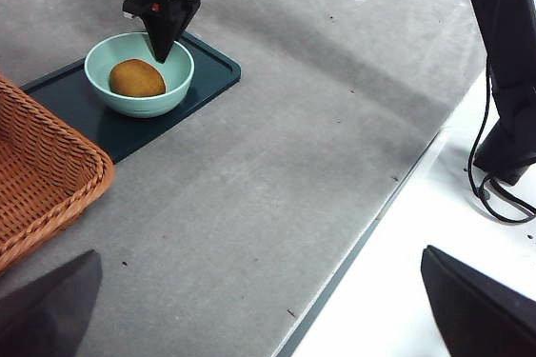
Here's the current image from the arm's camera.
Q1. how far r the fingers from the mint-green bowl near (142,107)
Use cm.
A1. The gap from the gripper tips to the mint-green bowl near (142,107) is around 40 cm.

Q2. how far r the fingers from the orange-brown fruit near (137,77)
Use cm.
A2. The gap from the gripper tips to the orange-brown fruit near (137,77) is around 42 cm.

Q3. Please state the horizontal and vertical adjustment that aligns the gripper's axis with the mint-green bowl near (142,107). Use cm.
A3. The in-plane displacement from the gripper axis to the mint-green bowl near (142,107) amounts to 14 cm to the left and 5 cm down.

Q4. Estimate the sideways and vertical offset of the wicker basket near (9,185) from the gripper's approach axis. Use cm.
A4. The alignment correction needed for the wicker basket near (9,185) in the gripper frame is 25 cm to the left and 10 cm down.

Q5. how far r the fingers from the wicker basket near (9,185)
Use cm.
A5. The gap from the gripper tips to the wicker basket near (9,185) is around 39 cm.

